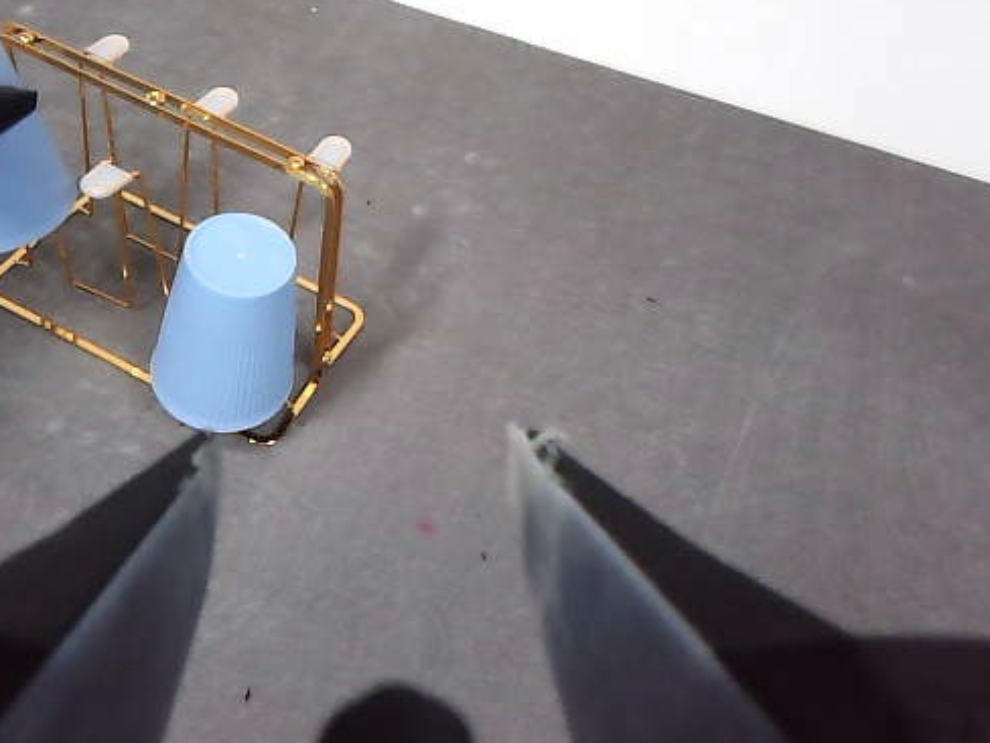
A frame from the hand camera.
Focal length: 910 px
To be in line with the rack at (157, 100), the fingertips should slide 12.0cm to the left.
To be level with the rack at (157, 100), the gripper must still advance 37.6cm.
